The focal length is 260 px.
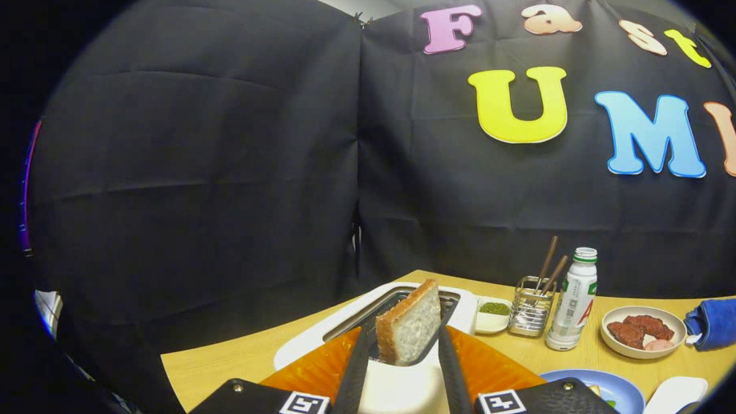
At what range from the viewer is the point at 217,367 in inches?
11.32

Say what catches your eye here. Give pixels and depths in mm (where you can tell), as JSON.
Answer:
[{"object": "tabletop", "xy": [218, 373], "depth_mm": 270}, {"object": "bowl", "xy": [643, 330]}, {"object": "white toaster", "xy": [394, 409], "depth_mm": 86}, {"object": "bottle", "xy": [572, 298], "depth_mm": 273}]

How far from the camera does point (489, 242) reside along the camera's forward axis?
69.2 cm

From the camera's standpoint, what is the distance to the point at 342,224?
96.5cm

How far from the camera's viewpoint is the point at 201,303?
1.963ft

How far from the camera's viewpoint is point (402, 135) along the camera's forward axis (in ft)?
2.94

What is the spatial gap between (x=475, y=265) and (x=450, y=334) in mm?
673

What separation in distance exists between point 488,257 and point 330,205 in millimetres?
571

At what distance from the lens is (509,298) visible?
1.761ft

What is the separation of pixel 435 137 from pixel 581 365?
82.0 cm

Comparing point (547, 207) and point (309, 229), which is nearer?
point (547, 207)

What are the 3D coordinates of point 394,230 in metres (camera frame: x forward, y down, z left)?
(0.911, 0.096, -0.094)

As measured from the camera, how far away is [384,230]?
3.090ft

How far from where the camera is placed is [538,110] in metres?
0.59

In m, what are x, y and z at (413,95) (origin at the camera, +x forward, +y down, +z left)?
(0.871, -0.483, -0.155)

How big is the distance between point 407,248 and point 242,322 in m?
0.64

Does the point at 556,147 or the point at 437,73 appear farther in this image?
the point at 437,73

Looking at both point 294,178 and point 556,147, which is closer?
point 556,147
